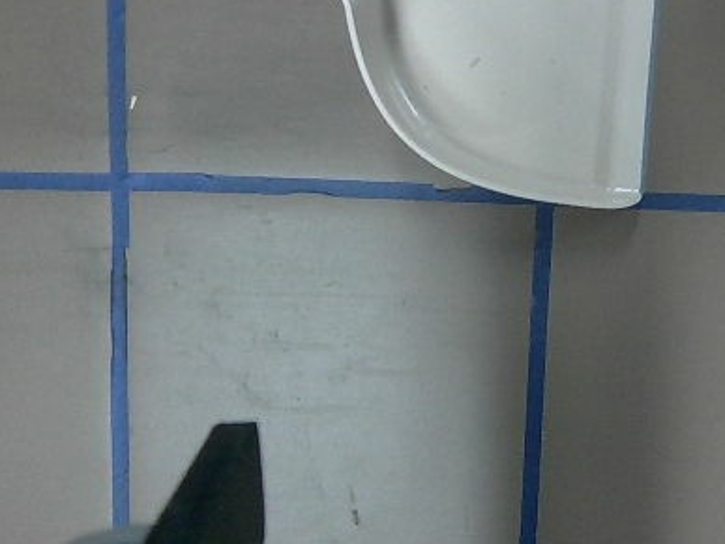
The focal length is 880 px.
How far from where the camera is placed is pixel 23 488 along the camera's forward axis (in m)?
0.536

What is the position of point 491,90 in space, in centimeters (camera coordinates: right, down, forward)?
(7.0, -9.9, 47.0)

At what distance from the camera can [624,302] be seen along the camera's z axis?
48.7 cm

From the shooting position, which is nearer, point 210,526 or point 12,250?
point 210,526

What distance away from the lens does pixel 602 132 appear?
469mm

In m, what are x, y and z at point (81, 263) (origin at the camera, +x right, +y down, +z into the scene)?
(-0.156, -0.005, 0.513)

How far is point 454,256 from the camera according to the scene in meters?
0.493

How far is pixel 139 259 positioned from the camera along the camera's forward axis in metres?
0.510

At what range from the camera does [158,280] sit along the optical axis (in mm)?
511

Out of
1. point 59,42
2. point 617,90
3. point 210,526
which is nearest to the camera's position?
point 210,526

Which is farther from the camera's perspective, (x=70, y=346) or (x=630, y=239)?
(x=70, y=346)

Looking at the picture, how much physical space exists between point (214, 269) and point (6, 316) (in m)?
0.121

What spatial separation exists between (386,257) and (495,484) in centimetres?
14.7

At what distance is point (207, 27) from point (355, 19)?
0.304 ft

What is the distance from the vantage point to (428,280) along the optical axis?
496 millimetres

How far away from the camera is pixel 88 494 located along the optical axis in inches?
20.95

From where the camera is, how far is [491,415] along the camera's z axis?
0.504m

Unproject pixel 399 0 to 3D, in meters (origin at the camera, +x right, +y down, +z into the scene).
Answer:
(0.020, -0.143, 0.459)

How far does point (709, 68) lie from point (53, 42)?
0.360 m

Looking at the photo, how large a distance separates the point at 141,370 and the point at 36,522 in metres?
0.111

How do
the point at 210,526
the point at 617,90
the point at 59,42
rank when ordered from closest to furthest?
the point at 210,526 → the point at 617,90 → the point at 59,42

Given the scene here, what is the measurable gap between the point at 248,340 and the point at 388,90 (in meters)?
0.162

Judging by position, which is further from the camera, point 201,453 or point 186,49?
point 186,49
